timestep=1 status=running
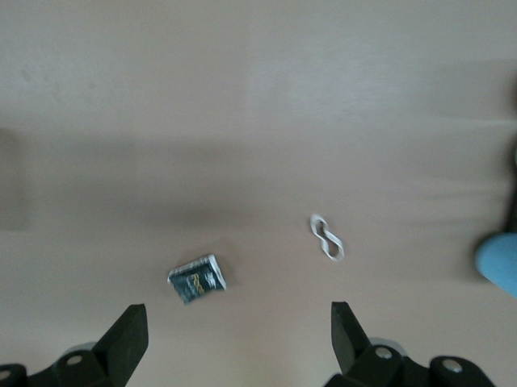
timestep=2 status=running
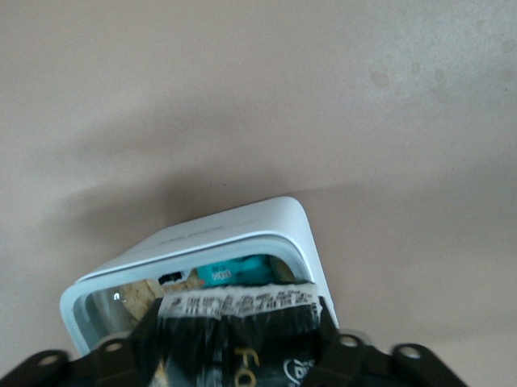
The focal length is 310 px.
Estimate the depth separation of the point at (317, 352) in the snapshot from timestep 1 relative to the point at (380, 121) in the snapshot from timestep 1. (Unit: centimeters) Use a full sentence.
Along the optical axis, the point at (317, 352) in the snapshot from timestep 1 is offset behind the point at (380, 121) in the snapshot from timestep 1 by 9.8cm.
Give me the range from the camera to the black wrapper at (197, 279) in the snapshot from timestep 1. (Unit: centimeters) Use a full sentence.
In camera coordinates, the black wrapper at (197, 279) in the snapshot from timestep 1 has a depth of 45.9cm.
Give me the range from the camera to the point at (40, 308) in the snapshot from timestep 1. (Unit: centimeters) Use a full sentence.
In camera coordinates, the point at (40, 308) in the snapshot from timestep 1 has a depth of 51.1cm.
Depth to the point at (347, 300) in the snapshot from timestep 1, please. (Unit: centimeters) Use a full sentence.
The scene depth at the point at (347, 300) in the snapshot from timestep 1 is 48.3cm.
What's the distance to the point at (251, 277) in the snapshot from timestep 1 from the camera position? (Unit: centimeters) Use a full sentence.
The camera is separated from the point at (251, 277) in the snapshot from timestep 1 by 48.0cm.
